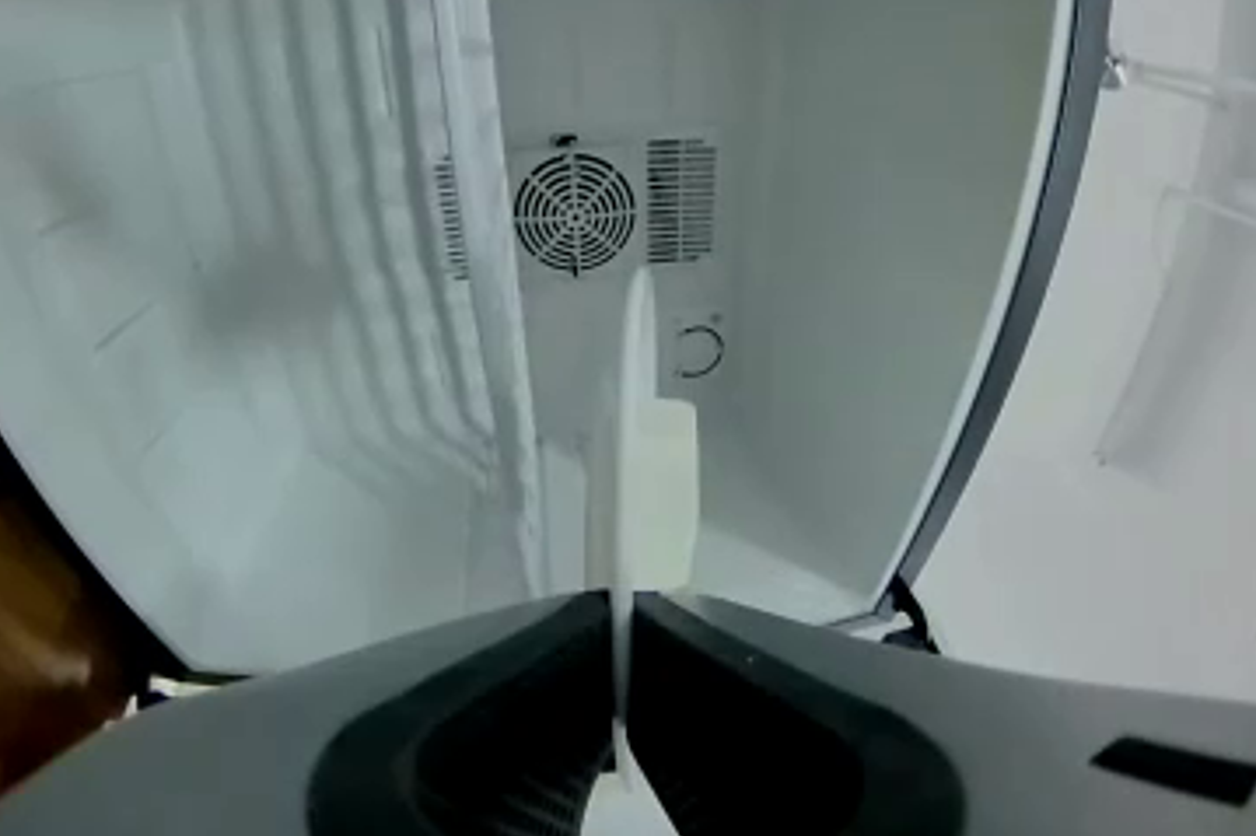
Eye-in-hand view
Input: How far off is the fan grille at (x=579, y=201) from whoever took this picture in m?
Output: 0.373
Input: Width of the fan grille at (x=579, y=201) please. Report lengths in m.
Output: 0.090
